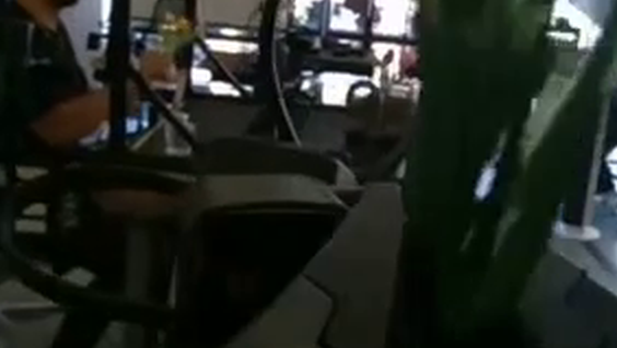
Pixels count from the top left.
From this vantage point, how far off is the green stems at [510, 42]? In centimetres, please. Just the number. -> 6.4
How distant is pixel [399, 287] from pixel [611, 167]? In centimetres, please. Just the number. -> 452.1
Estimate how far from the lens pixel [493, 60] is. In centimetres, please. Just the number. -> 6.5
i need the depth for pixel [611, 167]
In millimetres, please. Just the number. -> 4205
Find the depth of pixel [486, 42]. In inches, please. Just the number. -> 2.5
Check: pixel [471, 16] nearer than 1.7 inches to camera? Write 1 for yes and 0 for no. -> 0
